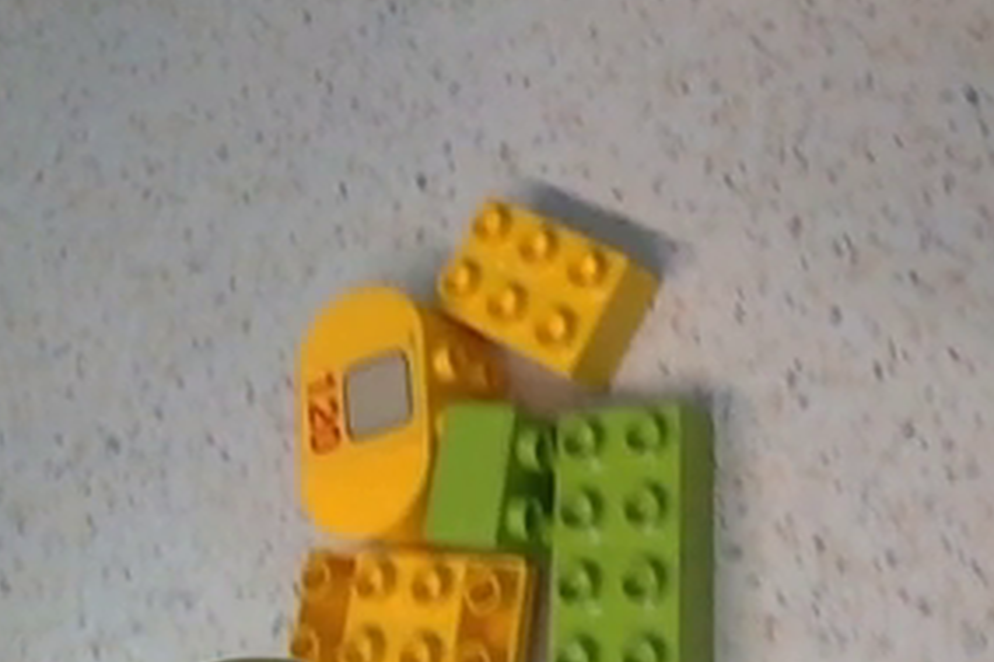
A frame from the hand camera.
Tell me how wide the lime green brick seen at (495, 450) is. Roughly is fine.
1in
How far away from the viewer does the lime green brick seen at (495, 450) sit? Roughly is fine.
12in
